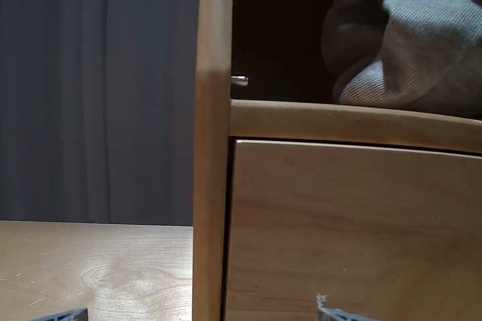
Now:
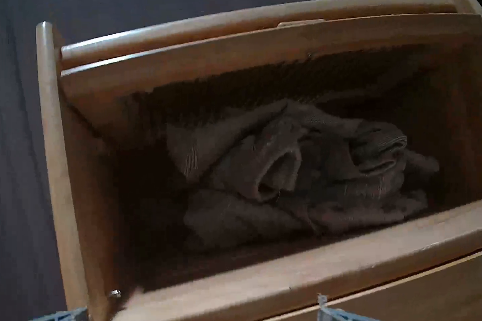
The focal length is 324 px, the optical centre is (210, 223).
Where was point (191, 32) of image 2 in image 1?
out of view
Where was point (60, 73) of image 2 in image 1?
out of view
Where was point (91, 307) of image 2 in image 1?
[227, 54]
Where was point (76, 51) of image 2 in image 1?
out of view
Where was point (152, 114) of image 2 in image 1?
out of view
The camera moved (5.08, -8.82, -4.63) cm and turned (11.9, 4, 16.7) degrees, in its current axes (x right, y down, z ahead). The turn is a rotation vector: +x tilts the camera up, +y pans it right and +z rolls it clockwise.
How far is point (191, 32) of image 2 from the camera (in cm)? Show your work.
Same point in image 1: out of view, so can't triangulate
Depth: about 24.5 cm
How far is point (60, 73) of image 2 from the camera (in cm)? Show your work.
Same point in image 1: out of view, so can't triangulate
Depth: about 22.6 cm
